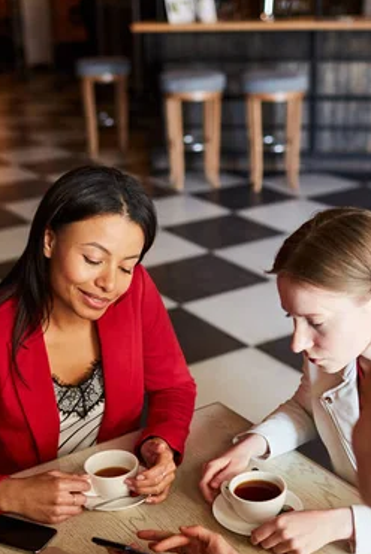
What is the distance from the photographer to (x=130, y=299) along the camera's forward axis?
5.51ft

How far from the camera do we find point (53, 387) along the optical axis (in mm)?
1580

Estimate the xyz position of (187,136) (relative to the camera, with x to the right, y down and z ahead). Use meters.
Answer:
(0.02, -0.98, 6.02)

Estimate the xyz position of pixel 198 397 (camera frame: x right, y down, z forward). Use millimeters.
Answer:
(44, 417, 2908)

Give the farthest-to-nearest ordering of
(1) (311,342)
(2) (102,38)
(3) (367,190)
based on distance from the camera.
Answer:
(2) (102,38)
(3) (367,190)
(1) (311,342)

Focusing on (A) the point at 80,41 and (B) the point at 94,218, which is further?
(A) the point at 80,41

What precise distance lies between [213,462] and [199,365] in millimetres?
1806

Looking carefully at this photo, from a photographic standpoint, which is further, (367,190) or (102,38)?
(102,38)

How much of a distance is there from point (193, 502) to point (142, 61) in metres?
8.43

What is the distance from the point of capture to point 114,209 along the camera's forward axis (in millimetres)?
1522

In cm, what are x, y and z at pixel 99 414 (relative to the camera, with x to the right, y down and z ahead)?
(-17, 28, 169)

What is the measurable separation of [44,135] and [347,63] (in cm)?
292

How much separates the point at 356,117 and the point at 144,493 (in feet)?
17.0

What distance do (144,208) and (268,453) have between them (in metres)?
0.50

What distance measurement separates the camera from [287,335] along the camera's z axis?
343 cm

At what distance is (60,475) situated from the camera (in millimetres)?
1313

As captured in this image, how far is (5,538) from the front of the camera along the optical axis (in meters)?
1.23

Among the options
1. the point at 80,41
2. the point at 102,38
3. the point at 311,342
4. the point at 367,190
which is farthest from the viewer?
the point at 80,41

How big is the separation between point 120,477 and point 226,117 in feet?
16.8

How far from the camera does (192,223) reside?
498 centimetres

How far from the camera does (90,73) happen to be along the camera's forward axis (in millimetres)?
6539

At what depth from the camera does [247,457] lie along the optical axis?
1.41m

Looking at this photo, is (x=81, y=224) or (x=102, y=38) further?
(x=102, y=38)
